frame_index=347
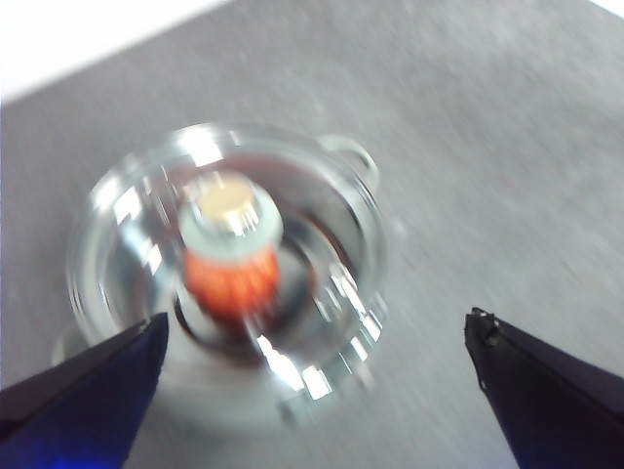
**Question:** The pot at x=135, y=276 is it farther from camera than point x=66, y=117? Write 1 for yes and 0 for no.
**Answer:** 0

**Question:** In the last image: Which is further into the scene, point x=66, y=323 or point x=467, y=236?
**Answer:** point x=467, y=236

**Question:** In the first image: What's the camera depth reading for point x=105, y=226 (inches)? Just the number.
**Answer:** 14.1

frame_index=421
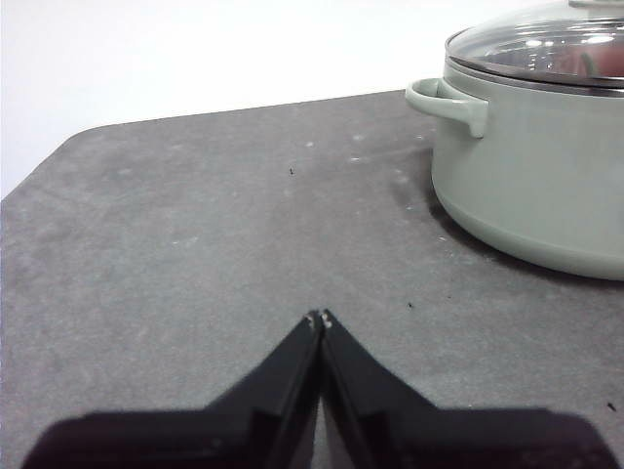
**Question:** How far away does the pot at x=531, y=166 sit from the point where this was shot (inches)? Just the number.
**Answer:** 10.9

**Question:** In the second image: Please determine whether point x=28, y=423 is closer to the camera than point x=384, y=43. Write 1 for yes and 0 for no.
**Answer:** 1

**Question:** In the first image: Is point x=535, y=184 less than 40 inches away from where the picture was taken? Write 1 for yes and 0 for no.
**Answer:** 1

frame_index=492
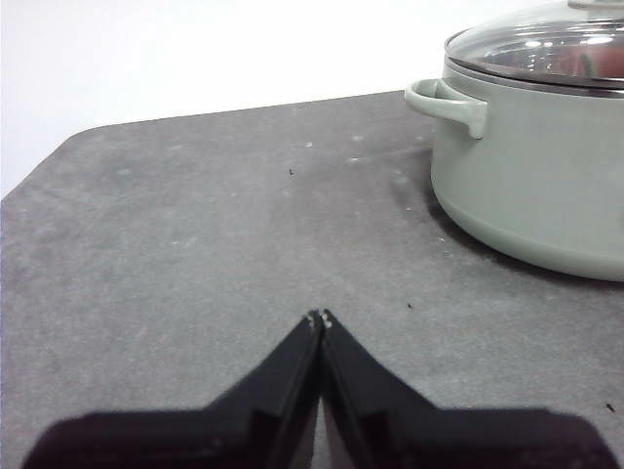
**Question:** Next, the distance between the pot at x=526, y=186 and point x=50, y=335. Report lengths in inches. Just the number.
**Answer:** 13.3

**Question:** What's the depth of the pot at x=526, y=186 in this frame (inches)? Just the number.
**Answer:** 11.1

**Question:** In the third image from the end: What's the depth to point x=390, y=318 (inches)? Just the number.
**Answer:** 18.4

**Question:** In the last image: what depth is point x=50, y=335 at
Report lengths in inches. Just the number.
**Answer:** 12.4

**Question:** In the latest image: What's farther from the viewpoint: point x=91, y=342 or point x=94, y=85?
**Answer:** point x=94, y=85

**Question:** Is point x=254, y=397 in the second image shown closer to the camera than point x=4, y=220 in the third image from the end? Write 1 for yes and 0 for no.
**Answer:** 1

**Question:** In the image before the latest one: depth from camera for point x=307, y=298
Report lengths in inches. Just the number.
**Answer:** 12.7

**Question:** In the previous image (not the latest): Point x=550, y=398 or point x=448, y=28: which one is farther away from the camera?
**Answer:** point x=448, y=28

